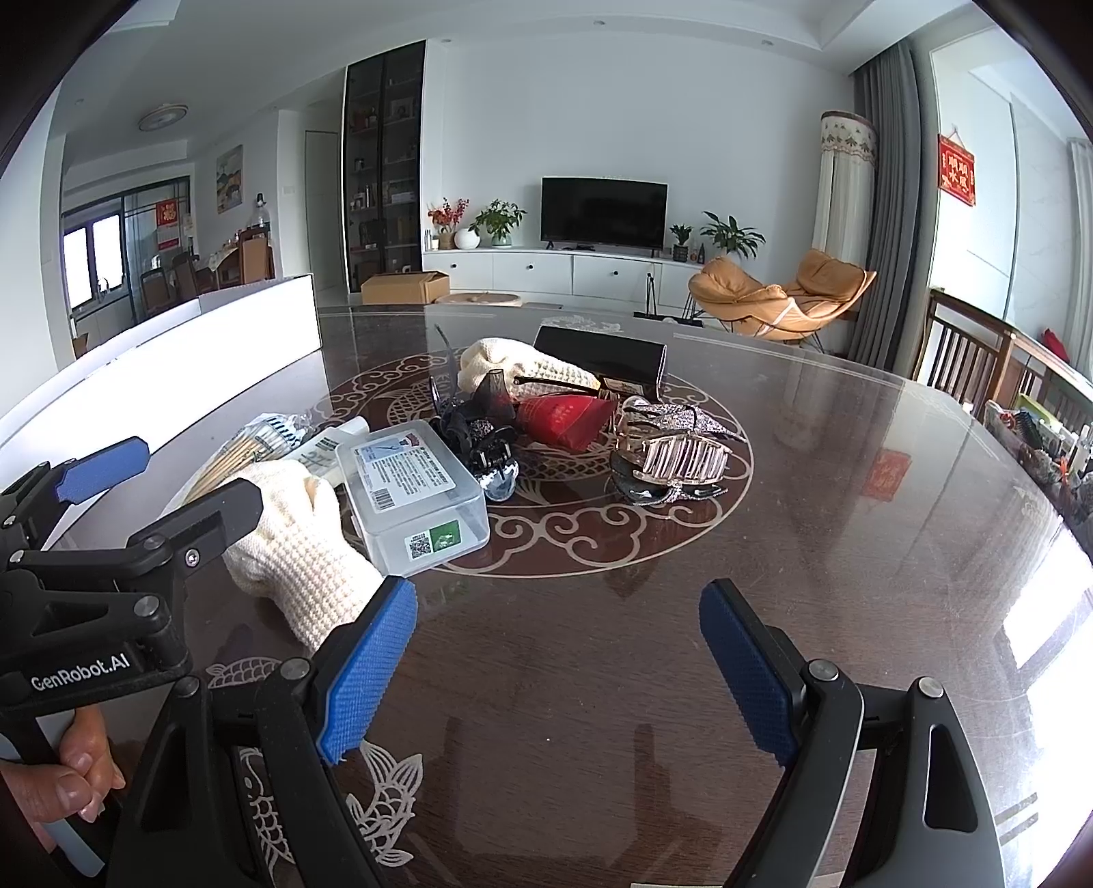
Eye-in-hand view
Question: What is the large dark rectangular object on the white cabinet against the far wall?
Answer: It is a flat-screen television.

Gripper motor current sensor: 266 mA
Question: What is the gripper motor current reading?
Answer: 266 mA

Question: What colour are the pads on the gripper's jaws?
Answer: Blue

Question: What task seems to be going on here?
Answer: Someone seems to be using hand-held grippers to pick up or sort small items on a table.

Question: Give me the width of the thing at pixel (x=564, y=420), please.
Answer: 5.0 cm.

